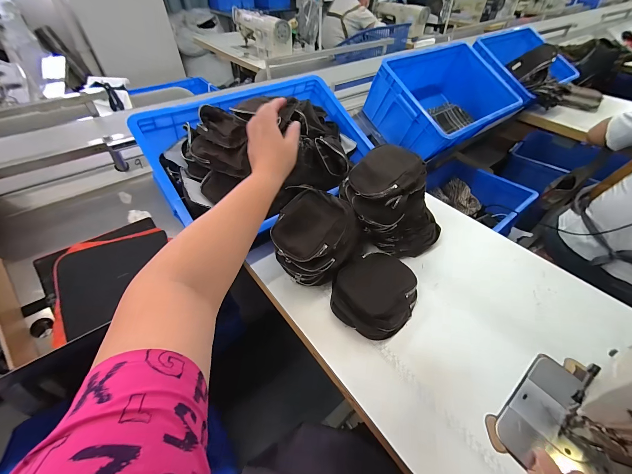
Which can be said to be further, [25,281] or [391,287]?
[25,281]

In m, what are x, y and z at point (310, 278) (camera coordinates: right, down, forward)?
(-0.010, 0.083, 0.539)

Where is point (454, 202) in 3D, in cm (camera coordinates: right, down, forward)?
(59.7, -14.8, 116.0)

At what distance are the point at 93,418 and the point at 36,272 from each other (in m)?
0.661

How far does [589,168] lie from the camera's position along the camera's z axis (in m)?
1.186

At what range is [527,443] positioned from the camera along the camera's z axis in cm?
37.8

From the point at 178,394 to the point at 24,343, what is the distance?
588 mm

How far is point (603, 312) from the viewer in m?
0.512

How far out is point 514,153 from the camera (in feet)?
5.340

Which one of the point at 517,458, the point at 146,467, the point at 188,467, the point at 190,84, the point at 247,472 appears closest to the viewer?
the point at 146,467

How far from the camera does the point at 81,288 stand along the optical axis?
62.7 cm

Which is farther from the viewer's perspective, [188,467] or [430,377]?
[430,377]

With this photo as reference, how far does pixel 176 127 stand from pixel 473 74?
1.171m

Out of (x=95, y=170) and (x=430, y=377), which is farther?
(x=95, y=170)

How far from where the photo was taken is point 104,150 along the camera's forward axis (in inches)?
27.33

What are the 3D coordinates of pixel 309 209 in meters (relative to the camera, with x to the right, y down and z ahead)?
(-0.013, -0.054, 0.532)

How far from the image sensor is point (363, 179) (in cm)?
57.3

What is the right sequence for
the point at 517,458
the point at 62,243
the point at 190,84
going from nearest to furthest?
the point at 517,458, the point at 62,243, the point at 190,84

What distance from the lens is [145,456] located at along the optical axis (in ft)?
0.524

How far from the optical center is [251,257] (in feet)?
2.022

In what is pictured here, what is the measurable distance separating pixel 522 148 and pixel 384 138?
1156 mm

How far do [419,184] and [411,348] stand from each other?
30.5cm

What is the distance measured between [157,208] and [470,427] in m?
0.916
